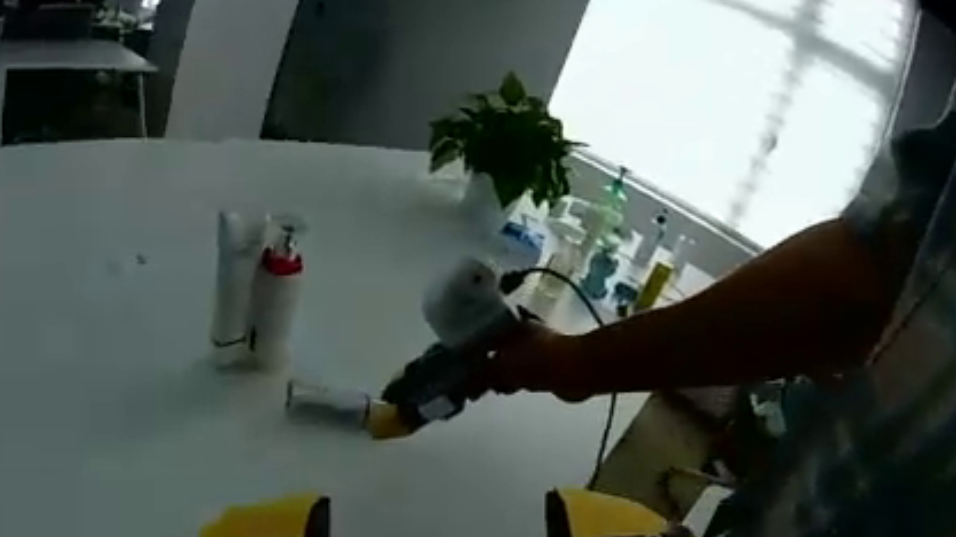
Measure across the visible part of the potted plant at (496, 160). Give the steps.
True size ≈ 28.4 cm
Edges: (466, 185), (551, 115)
Size in the image = √((551 - 466)² + (185 - 115)²) = 110 px
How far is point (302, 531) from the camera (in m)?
0.09
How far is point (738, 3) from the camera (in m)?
1.83
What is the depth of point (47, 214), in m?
0.59
